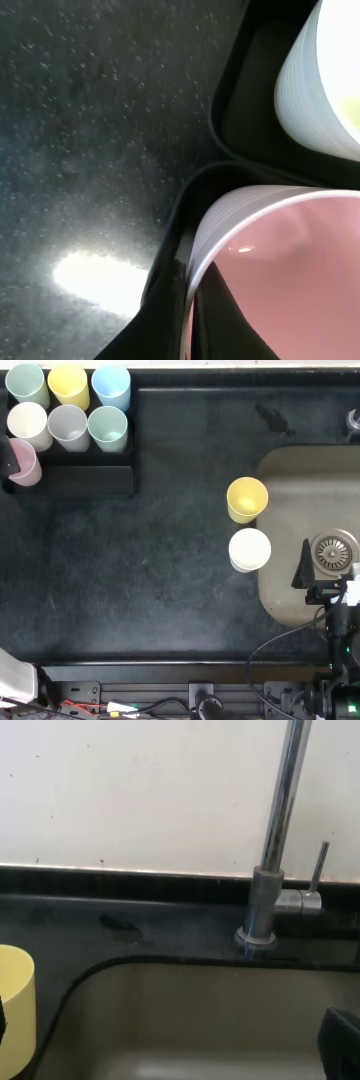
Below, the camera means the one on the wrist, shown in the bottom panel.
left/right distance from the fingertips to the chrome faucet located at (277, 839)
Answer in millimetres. 129 millimetres to the right.
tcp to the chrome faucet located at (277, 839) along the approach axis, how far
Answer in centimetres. 30.2 centimetres.
